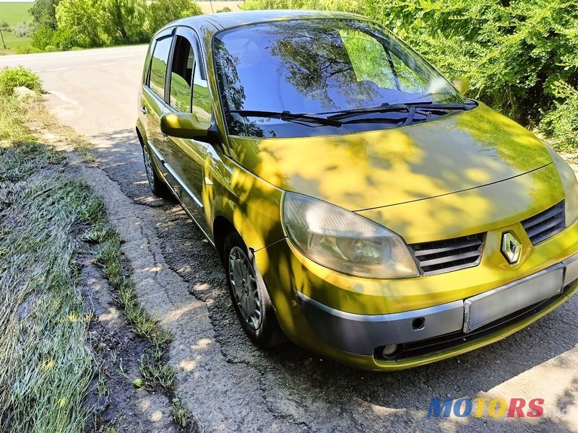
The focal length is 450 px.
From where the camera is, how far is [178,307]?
302 centimetres

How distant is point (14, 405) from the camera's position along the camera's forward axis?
2252 mm

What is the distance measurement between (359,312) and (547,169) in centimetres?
124

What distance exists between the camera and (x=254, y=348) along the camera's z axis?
2590 mm

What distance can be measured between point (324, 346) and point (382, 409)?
0.48 m

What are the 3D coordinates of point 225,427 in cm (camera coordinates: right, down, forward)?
(-29, 99, 210)

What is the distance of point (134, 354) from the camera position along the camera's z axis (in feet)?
8.54

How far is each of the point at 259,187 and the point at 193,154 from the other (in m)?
1.01

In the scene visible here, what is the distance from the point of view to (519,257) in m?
1.93

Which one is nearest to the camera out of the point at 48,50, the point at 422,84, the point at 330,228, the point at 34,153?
the point at 330,228

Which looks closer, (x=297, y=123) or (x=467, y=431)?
(x=467, y=431)

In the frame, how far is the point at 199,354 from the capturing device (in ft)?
8.44

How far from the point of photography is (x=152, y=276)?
3.40 meters

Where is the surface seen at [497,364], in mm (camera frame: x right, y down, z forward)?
(1073, 761, 2318)

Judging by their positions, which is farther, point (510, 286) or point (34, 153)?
point (34, 153)

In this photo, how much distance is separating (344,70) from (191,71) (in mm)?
1023

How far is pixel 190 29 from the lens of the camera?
10.6 feet

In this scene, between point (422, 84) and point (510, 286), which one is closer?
point (510, 286)

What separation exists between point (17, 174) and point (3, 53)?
37263 millimetres

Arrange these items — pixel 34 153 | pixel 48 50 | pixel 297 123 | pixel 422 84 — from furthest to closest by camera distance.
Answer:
pixel 48 50
pixel 34 153
pixel 422 84
pixel 297 123

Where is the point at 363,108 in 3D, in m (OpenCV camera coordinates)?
(0.42, -0.62, 2.57)

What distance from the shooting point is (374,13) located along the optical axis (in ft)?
21.9

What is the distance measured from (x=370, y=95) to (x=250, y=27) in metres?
0.94
